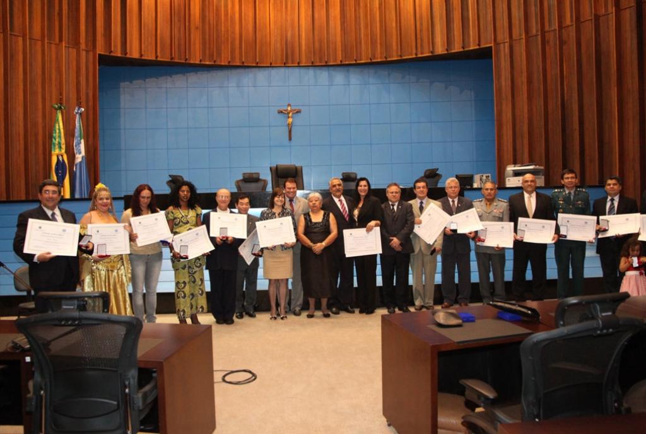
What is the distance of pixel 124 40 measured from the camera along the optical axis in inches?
354

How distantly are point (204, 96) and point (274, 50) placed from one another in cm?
174

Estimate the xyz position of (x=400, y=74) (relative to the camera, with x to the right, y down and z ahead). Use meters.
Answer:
(1.65, -3.02, 10.02)

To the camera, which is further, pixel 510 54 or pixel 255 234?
pixel 510 54

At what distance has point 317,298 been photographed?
5656mm

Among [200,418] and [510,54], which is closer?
[200,418]

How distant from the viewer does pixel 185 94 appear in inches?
388

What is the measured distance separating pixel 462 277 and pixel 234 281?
8.53 ft

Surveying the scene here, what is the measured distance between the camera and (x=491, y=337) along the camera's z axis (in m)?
2.16

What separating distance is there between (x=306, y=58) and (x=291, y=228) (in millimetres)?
5687

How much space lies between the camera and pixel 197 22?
9.35 meters

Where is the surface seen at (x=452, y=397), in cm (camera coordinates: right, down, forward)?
(70, 98, 258)

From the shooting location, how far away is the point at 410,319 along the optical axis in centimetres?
261

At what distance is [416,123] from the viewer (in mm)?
10070

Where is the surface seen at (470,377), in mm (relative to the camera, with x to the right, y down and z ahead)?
(871, 946, 2793)

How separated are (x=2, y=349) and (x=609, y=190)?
5.84m

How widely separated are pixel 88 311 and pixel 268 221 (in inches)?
134

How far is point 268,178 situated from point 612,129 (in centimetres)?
649

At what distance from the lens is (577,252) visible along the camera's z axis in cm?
544

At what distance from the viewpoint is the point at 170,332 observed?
249cm

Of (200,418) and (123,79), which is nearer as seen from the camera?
(200,418)

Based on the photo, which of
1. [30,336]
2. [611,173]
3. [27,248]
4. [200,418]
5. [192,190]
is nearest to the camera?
[30,336]

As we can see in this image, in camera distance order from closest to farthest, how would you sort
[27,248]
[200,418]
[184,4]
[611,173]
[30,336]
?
1. [30,336]
2. [200,418]
3. [27,248]
4. [611,173]
5. [184,4]
